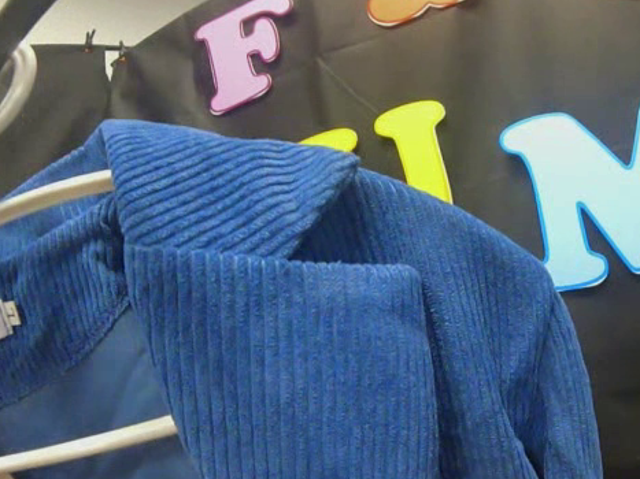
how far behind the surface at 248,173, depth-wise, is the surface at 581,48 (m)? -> about 0.515 m
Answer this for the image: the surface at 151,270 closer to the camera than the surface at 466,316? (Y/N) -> Y
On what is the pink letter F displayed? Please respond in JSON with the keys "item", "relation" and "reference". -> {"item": "pink letter F", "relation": "on", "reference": "black backdrop"}
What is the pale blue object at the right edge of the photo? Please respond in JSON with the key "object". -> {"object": "cut-out letter"}
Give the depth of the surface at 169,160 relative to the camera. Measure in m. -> about 0.135 m
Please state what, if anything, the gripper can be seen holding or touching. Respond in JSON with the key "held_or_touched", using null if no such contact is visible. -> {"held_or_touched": null}
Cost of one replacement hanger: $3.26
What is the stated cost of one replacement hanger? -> $3.26
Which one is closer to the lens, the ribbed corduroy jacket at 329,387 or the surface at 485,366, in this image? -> the ribbed corduroy jacket at 329,387
